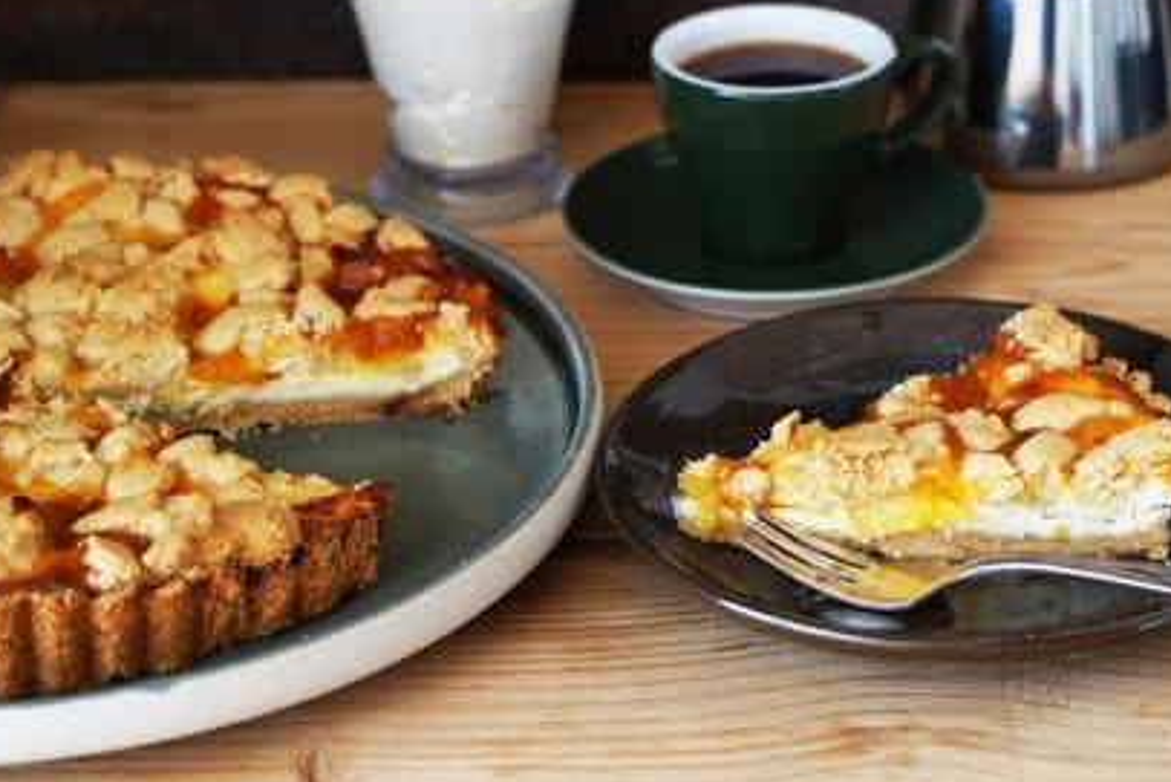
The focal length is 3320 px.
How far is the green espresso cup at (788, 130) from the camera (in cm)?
113.9
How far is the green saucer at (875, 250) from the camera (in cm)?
116.3
